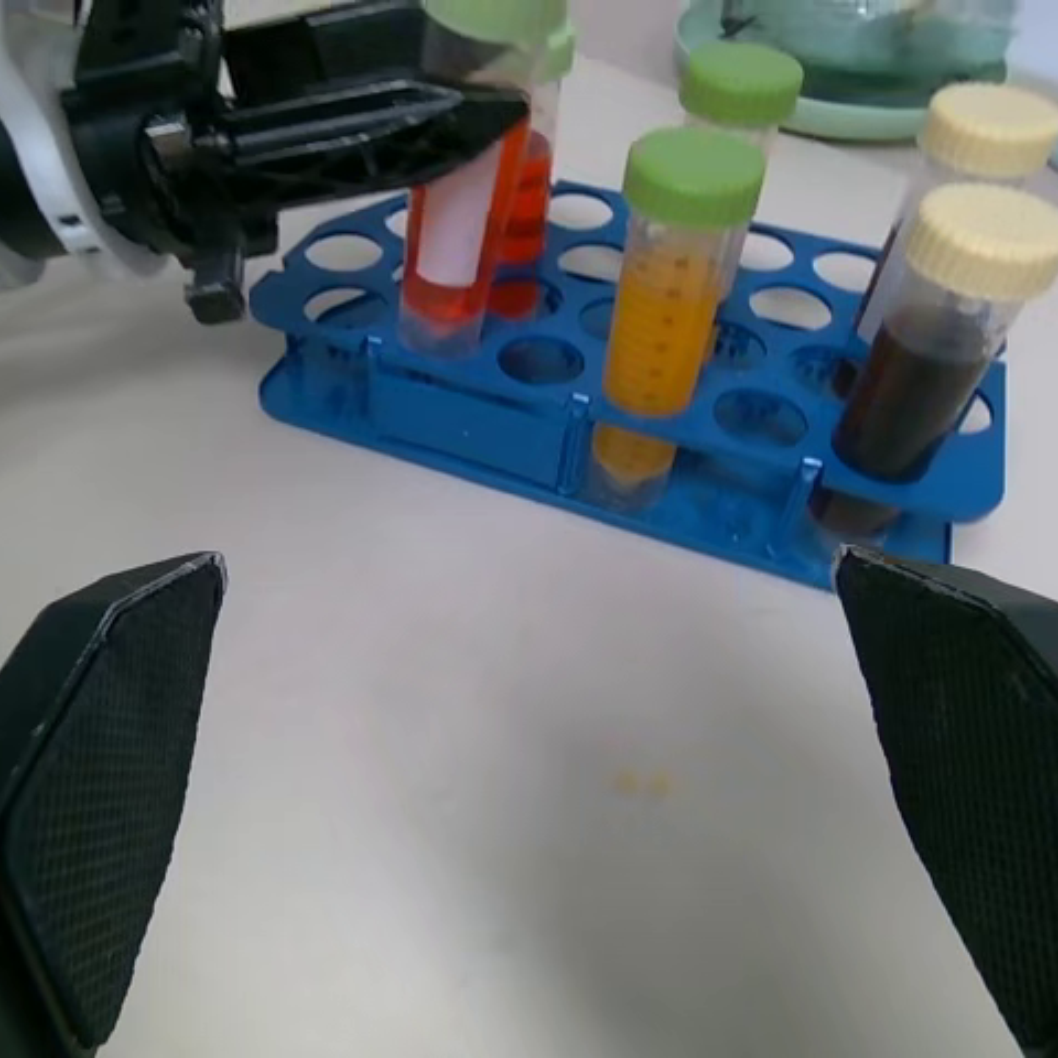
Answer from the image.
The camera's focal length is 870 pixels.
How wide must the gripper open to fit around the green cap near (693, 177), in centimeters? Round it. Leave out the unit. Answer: 3
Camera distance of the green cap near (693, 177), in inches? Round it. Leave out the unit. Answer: 9
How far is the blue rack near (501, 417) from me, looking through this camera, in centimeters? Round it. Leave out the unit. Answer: 29
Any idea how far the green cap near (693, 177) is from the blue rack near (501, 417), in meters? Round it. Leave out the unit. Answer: 0.10
